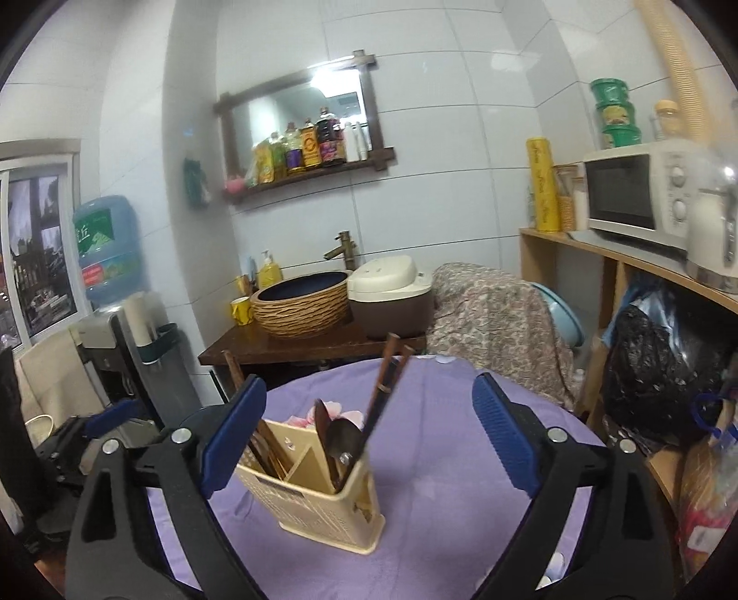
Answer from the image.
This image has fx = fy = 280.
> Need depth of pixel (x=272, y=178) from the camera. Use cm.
102.3 centimeters
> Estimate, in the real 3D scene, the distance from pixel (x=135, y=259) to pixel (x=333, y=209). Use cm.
84.2 centimeters
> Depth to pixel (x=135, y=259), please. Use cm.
79.4 centimeters
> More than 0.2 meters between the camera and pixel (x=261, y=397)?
no
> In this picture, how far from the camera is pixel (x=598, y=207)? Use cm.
61.4 centimeters
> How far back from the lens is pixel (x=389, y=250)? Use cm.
117.1 centimeters
